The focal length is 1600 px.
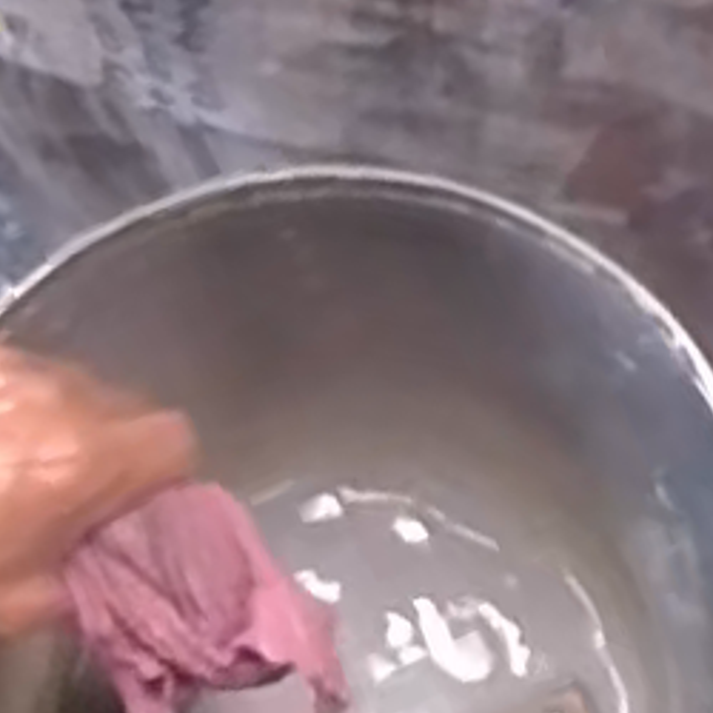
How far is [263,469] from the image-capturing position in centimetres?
79.5

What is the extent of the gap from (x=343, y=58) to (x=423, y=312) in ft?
0.370

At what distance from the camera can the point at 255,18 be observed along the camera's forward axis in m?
0.666

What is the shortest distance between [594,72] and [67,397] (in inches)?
9.80

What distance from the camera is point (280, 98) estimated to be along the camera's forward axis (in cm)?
71.2

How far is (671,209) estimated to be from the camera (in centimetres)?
69.3

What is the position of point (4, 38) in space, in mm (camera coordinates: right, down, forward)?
(-162, -147, 754)

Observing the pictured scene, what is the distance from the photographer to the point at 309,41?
2.181 feet

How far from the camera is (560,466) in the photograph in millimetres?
742

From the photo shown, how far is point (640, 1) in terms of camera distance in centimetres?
59.2

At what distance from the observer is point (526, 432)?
28.96 inches

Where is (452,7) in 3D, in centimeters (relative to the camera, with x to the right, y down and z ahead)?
(3.8, -13.7, 62.3)

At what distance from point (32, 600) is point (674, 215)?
32.9 cm

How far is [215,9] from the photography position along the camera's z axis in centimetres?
67.0

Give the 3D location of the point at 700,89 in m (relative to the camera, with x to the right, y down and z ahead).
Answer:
(0.136, -0.106, 0.621)

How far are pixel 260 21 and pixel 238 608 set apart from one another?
258 millimetres

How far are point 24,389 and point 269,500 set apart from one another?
11.19 inches
